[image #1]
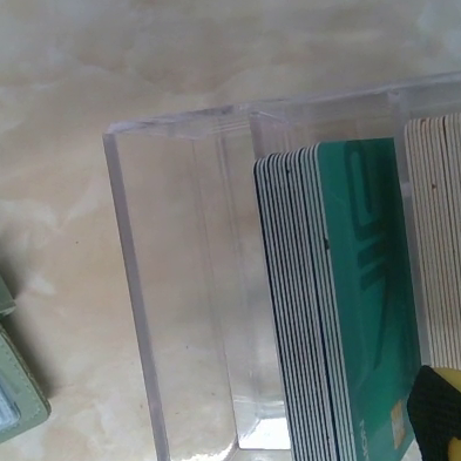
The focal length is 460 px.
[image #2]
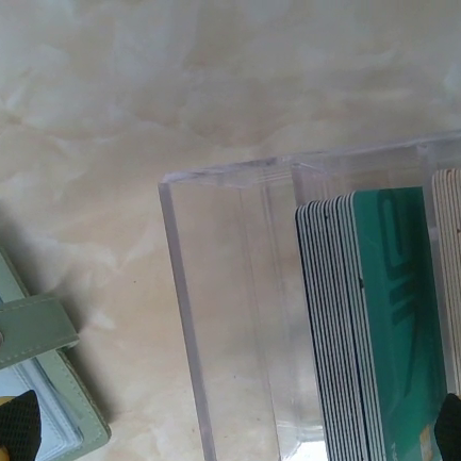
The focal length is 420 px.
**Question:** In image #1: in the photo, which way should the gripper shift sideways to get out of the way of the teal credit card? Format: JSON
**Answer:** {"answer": "left"}

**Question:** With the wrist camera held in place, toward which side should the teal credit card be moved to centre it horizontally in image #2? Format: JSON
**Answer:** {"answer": "left"}

